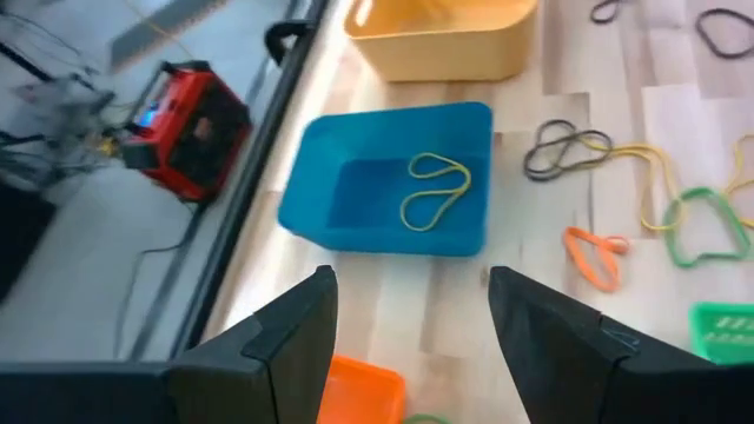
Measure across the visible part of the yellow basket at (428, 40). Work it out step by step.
Actual size ≈ 18.4 cm
Edge pixels: (352, 40), (533, 40)
Apparent size = 533 - 352 = 181 px
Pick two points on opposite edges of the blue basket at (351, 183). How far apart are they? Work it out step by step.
Actual size ≈ 18.9 cm
Edge pixels: (292, 171), (488, 180)
Apparent size = √((488 - 292)² + (180 - 171)²) = 196 px
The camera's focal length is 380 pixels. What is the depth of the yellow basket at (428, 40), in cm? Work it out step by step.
Distance from the camera = focal length · actual size / apparent size = 380 · 18.4 / 181 = 38.6 cm
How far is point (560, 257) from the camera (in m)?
0.312
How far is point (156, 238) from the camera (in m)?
1.776
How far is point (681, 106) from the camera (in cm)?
33.3
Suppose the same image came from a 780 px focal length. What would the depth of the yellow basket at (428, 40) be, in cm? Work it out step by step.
Distance from the camera = focal length · actual size / apparent size = 780 · 18.4 / 181 = 79.3 cm
